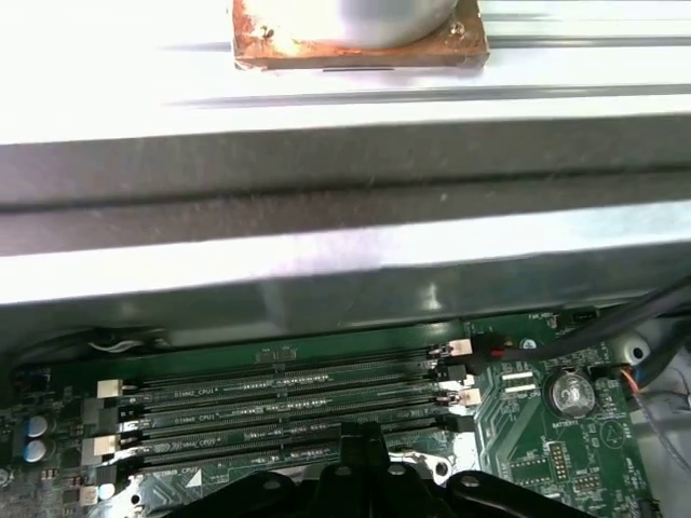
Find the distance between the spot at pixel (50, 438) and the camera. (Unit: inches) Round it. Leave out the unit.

7

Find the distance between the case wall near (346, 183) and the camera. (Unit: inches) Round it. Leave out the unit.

2

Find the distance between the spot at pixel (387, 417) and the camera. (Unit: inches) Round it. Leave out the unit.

7

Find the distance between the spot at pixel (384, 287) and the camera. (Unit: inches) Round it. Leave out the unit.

5

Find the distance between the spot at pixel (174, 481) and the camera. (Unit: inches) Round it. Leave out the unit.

7

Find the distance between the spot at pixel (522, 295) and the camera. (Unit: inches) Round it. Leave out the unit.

7

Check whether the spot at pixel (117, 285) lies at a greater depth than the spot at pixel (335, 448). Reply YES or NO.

NO

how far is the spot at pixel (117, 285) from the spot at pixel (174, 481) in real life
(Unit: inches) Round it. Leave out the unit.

6

